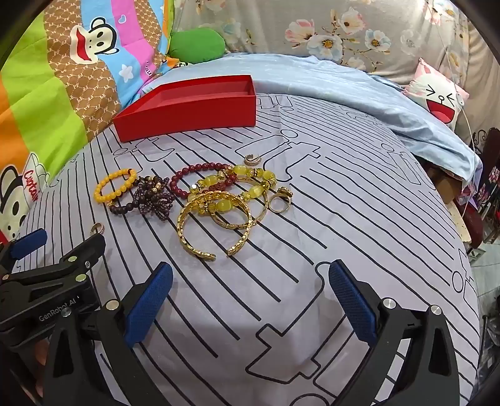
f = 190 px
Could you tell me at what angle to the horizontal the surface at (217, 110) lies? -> 89°
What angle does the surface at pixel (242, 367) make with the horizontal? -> 0°
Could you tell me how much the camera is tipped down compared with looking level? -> 47°
